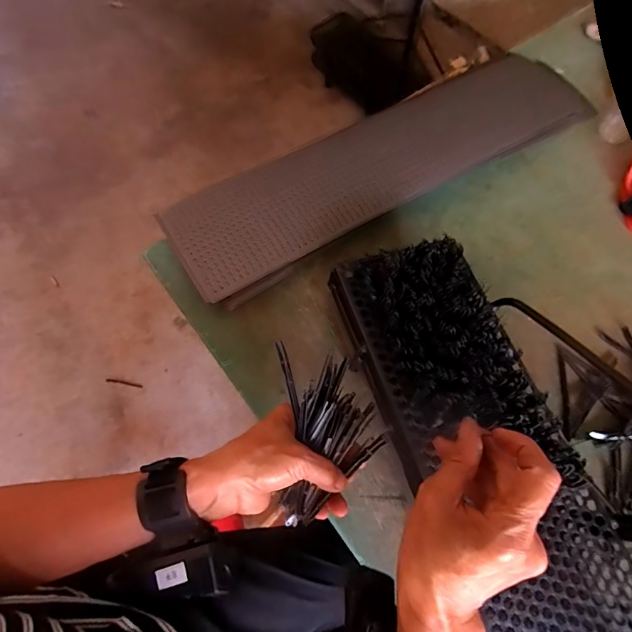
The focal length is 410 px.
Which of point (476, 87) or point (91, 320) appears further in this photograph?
point (91, 320)

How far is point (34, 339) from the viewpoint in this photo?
1046 mm

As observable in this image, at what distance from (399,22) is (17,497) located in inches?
61.92

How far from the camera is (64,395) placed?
100.4 cm

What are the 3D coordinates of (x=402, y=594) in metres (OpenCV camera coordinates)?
(0.052, 0.166, 0.245)

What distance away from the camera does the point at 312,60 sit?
1.440m

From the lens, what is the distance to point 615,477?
43.4 centimetres

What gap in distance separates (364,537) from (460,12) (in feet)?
4.322

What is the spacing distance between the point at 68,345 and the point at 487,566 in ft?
3.621

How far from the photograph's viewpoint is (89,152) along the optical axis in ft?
4.185

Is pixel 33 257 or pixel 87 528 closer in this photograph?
pixel 87 528

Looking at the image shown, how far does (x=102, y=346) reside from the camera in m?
1.049

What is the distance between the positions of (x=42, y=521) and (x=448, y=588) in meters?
0.266

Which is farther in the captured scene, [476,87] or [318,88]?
[318,88]

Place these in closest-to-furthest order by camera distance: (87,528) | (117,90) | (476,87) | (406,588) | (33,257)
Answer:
(406,588) < (87,528) < (476,87) < (33,257) < (117,90)

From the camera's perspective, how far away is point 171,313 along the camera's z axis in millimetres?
1100

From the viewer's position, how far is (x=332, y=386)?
33.4 cm

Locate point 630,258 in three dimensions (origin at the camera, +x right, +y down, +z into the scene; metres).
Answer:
(0.421, -0.077, 0.549)

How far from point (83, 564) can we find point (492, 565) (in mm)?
271

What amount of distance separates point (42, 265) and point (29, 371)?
0.319 meters

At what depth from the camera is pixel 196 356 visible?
1082 mm

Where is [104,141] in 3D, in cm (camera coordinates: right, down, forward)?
(-66.2, -54.6, 128.4)

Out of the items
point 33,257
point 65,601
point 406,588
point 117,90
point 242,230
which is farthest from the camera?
point 117,90
